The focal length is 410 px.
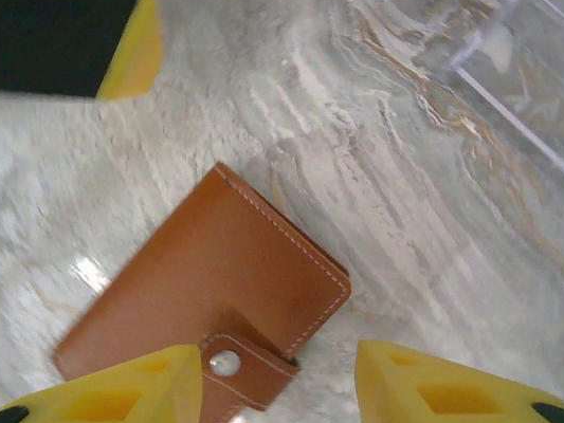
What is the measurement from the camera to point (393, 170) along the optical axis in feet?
0.58

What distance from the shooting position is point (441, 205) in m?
0.17

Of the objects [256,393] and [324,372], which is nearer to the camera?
[256,393]

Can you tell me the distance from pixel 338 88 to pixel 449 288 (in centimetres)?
9.7

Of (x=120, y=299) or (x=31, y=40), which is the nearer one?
(x=31, y=40)

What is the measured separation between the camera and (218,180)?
0.522 ft

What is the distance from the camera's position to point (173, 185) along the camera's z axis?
183 mm

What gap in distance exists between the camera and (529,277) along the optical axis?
6.72 inches

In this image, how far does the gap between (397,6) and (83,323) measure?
7.36 inches

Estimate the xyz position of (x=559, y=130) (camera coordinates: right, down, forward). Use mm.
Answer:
(116, -34, 173)

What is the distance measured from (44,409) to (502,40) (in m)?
0.20

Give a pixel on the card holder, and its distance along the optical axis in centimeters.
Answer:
[220, 279], 15.5 centimeters

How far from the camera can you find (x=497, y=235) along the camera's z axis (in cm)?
17.2

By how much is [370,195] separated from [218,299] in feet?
0.25

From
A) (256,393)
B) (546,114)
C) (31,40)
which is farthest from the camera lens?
(546,114)

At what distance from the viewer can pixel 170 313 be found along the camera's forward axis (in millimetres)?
155

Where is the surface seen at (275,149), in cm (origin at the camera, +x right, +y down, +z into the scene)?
(-0.3, -2.7, 18.1)

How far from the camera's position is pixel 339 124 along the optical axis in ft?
0.59
